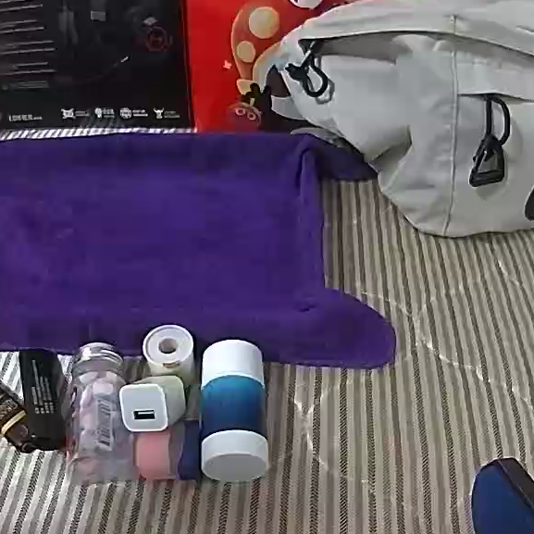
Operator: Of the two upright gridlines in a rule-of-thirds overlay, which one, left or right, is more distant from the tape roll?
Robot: Right
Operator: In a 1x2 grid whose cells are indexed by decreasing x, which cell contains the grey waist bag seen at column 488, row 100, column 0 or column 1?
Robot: Column 0
